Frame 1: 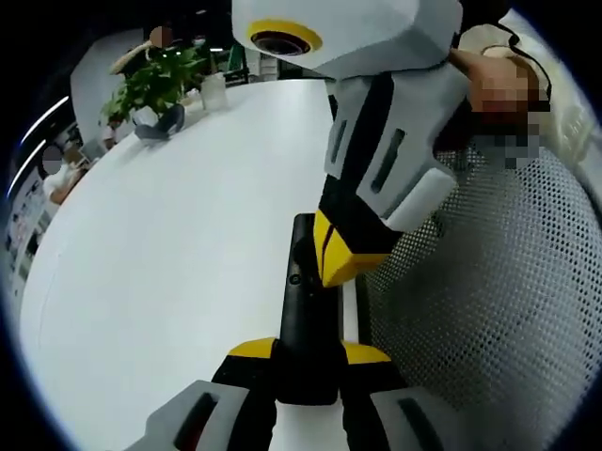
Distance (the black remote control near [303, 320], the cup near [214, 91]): 28.0 in
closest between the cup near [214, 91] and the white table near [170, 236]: The white table
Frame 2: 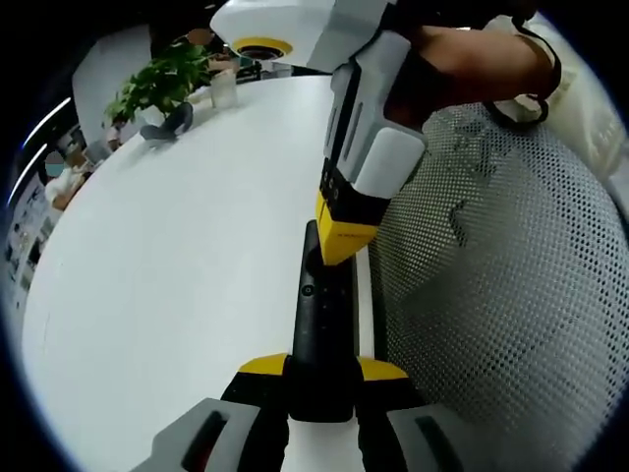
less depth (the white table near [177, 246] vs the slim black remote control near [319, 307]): The slim black remote control
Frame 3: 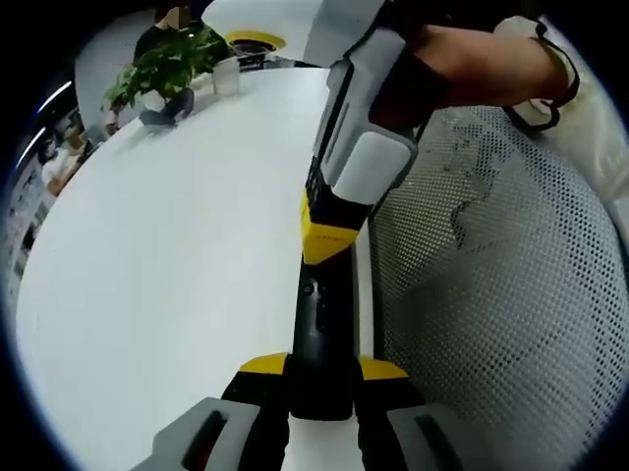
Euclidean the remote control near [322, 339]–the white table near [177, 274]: 5.3 in
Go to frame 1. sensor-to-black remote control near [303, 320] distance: 4.7 in
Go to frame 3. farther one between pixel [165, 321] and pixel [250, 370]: Pixel [165, 321]
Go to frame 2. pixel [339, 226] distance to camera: 3.9 in
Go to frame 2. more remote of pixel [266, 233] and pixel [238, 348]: Pixel [266, 233]
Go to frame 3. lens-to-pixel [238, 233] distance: 6.9 in
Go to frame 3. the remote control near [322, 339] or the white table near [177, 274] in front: The remote control
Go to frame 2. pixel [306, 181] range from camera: 9.0 in
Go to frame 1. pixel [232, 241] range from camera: 6.9 in
